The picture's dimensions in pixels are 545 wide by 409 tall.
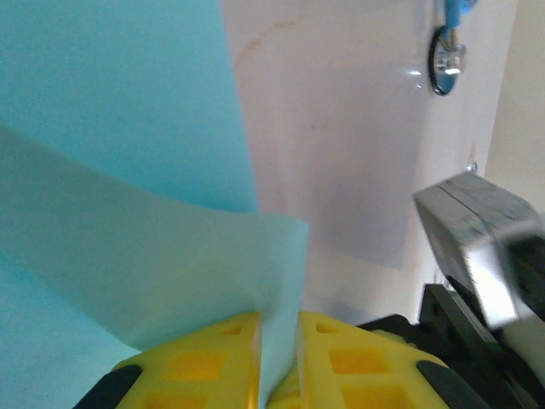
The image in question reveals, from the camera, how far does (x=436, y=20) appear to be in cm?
21.8

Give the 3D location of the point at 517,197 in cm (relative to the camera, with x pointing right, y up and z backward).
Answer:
(7.3, 0.2, -9.9)

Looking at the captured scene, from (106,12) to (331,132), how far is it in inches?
3.76

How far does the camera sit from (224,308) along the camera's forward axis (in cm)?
8.3

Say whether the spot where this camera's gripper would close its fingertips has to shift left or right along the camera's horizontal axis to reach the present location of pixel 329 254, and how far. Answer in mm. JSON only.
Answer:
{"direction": "right", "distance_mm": 25}

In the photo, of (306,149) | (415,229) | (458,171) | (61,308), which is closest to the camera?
(61,308)

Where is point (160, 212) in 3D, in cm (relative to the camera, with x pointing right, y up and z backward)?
(-2.5, -0.2, -7.4)

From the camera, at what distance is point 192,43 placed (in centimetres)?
8.2

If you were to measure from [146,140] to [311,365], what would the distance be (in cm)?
6.0

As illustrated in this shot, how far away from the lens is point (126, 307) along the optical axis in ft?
0.23

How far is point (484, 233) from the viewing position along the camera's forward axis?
3.70 inches

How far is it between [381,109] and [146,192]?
141 millimetres

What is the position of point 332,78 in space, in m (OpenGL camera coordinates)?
(0.024, 0.050, -0.134)

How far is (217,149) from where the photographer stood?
0.310 feet

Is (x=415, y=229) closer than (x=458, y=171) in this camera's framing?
Yes

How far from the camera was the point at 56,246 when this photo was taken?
66mm

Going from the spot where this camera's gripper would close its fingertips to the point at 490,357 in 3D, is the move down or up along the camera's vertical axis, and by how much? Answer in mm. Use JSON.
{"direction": "down", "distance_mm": 22}

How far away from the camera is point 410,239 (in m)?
0.27

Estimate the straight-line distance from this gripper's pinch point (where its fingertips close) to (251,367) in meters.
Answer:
0.03

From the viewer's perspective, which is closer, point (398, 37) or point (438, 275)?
point (398, 37)

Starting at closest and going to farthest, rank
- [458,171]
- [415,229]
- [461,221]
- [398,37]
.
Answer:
[461,221] → [398,37] → [415,229] → [458,171]

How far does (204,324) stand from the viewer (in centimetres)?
8.0

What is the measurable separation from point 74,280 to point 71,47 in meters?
0.05

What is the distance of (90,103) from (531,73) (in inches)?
25.59

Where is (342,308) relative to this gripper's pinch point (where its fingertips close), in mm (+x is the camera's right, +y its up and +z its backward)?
(37, -23, -93)

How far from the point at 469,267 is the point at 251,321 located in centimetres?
6.8
